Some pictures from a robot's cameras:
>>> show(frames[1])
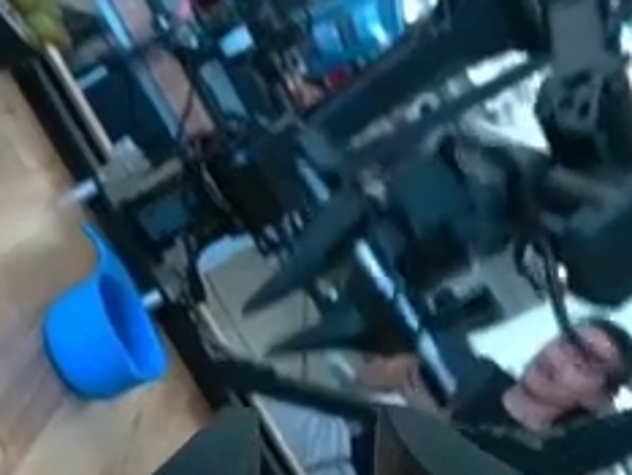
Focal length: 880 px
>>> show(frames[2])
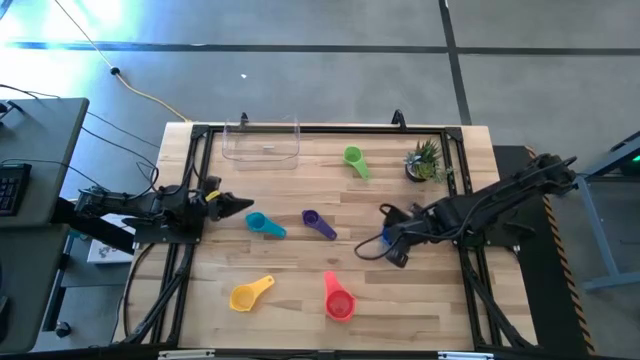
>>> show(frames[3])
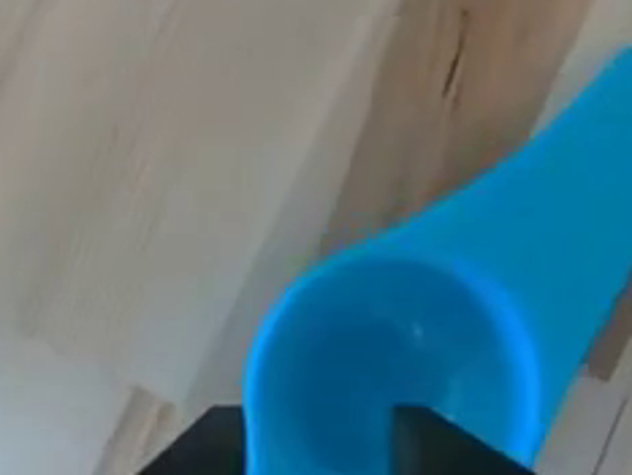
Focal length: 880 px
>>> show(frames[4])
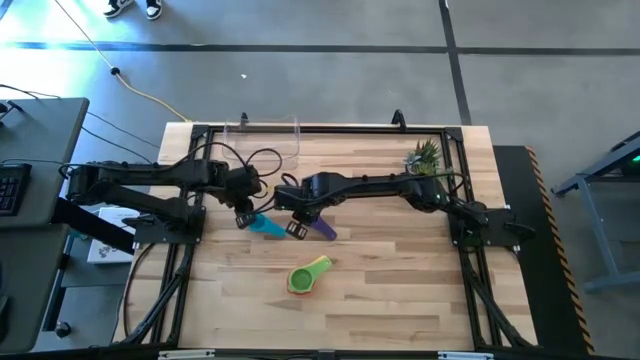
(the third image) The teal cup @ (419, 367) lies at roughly 198 millimeters from the camera.
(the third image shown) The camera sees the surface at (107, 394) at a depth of 194 millimeters.
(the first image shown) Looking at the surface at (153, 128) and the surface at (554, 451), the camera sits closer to the surface at (554, 451).
